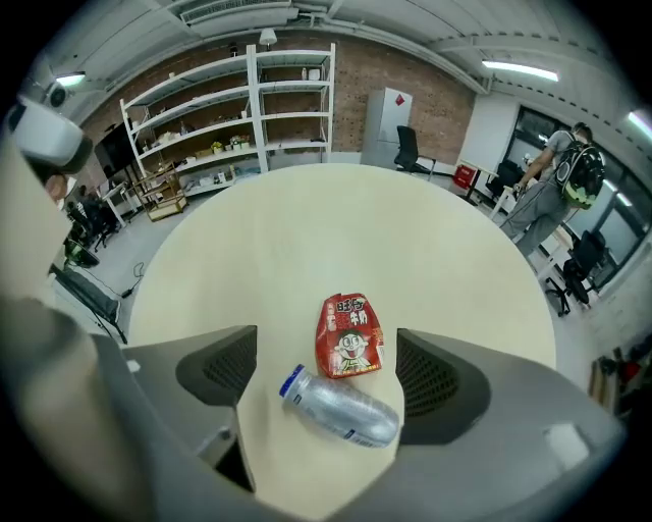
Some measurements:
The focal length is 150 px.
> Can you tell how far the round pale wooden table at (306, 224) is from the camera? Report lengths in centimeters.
33
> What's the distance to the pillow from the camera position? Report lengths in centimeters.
Not found.
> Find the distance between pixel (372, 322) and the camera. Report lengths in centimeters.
17
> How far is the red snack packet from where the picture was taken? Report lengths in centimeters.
16
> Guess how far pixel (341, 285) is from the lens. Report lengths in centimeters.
23
